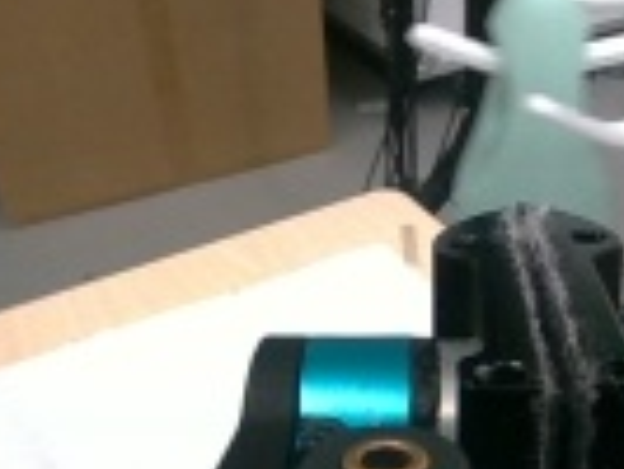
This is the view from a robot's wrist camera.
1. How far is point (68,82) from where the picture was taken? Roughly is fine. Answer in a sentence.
Point (68,82) sits about 2073 millimetres away.
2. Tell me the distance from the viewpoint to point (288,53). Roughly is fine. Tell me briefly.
Approximately 2230 millimetres.
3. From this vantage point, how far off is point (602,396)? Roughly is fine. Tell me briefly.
Approximately 78 millimetres.
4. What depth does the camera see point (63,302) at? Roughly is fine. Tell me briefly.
842 millimetres from the camera.
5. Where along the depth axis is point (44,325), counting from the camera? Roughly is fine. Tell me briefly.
About 818 millimetres.
